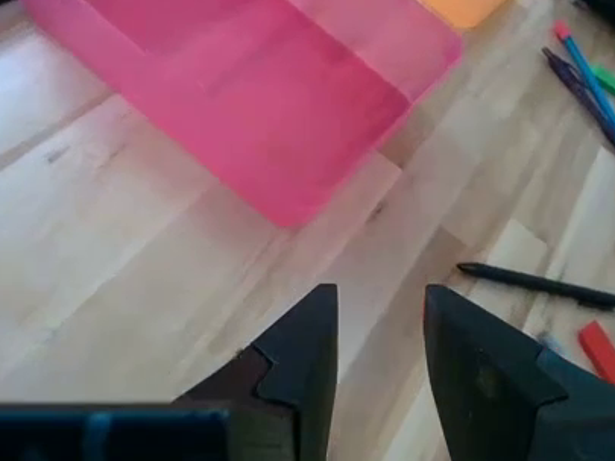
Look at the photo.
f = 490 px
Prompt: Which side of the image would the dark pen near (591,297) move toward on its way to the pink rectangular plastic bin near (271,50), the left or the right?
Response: Left

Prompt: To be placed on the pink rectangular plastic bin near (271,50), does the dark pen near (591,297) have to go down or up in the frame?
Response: Up

